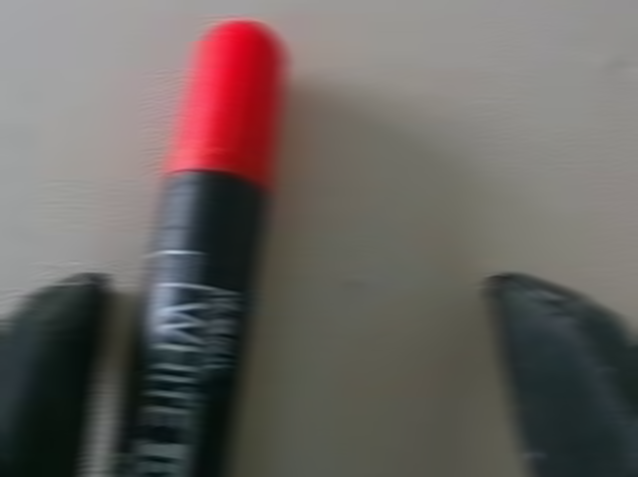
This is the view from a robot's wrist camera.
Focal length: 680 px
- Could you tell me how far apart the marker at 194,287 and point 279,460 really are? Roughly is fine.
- 35 mm.
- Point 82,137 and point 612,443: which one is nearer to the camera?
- Point 612,443.
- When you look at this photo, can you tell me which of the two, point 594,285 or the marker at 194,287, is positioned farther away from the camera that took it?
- Point 594,285.
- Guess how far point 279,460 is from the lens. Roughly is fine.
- 119 mm.
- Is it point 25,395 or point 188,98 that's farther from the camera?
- Point 188,98.
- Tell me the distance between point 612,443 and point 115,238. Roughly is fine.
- 86 mm.
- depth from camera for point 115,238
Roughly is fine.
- 122 mm.
